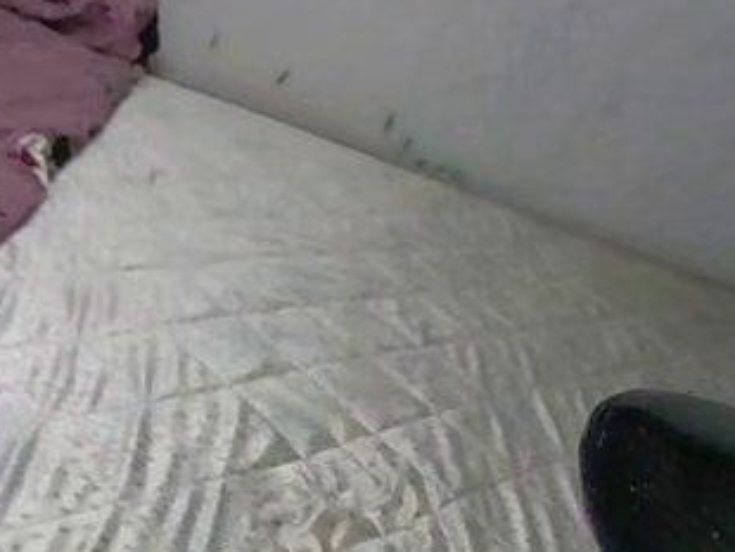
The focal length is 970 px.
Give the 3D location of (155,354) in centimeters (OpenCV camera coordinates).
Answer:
(-18.2, 6.7, 81.3)

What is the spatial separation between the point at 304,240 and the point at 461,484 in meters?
0.423

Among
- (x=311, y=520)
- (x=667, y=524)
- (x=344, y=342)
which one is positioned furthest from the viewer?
(x=344, y=342)

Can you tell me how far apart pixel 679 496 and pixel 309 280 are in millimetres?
975

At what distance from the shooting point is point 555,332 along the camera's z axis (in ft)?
3.985

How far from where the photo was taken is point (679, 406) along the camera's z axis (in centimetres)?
9.4

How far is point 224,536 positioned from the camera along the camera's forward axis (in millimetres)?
648

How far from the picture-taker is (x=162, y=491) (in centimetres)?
66.3

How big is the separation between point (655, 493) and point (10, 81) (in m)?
1.167

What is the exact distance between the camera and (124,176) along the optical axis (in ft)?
3.619

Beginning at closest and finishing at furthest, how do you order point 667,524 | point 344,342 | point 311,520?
1. point 667,524
2. point 311,520
3. point 344,342

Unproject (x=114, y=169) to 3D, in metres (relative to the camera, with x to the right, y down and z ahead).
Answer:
(-0.295, -0.124, 1.113)

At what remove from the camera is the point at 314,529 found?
27.43 inches

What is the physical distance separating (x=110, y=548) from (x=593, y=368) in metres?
0.716

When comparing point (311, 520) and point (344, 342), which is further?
point (344, 342)

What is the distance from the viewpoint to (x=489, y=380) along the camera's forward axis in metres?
1.025

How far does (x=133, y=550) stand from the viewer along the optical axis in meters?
0.600

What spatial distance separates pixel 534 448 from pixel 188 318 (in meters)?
0.350

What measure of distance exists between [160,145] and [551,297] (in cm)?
54.8

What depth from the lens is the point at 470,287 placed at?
48.63 inches

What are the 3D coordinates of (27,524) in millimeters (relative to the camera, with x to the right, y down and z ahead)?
(-215, 158, 581)
